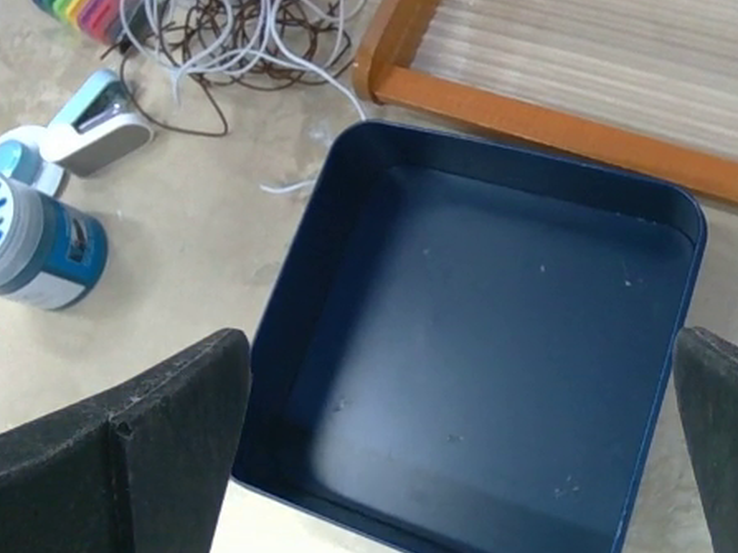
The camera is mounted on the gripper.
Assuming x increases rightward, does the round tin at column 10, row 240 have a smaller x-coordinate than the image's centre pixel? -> yes
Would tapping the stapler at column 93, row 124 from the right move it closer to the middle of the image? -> no
